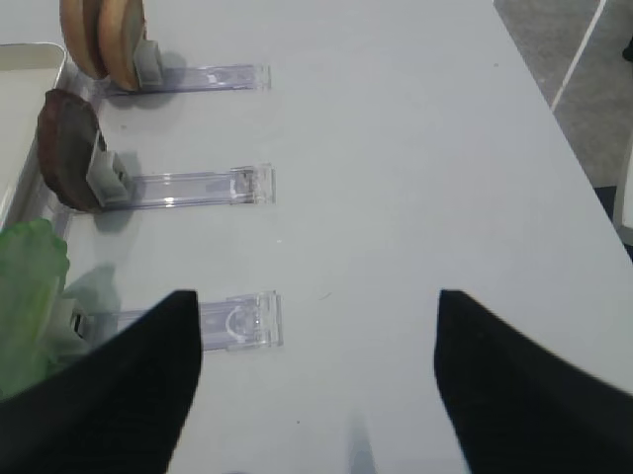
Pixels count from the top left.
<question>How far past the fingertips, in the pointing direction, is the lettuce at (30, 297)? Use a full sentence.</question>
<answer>Looking down the gripper's axis, the fingertips are behind the lettuce at (30, 297) by 14.4 cm.</answer>
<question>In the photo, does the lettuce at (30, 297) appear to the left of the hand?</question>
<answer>yep</answer>
